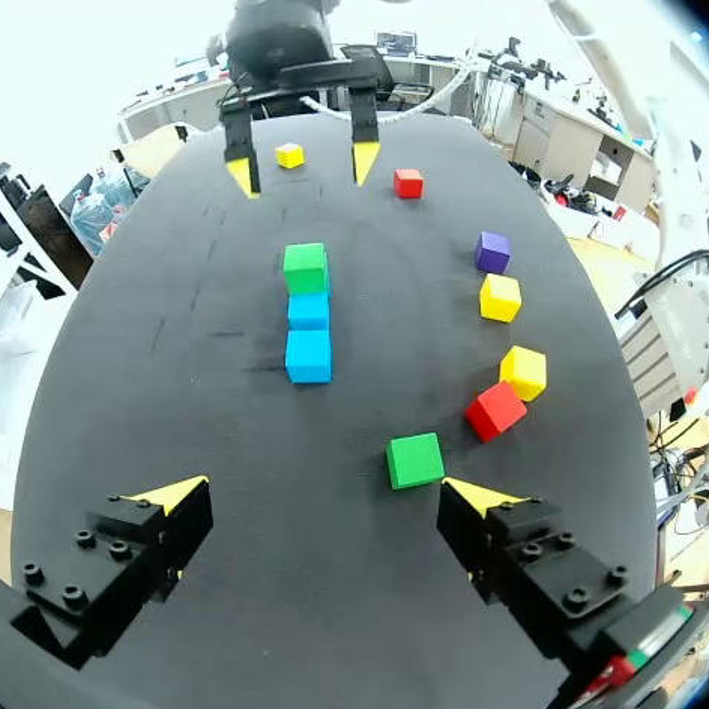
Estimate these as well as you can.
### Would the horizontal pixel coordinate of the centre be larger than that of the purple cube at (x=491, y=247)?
no

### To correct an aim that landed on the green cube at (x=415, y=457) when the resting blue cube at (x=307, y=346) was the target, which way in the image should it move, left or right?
left

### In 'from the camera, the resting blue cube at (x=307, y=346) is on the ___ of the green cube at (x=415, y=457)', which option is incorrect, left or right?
right

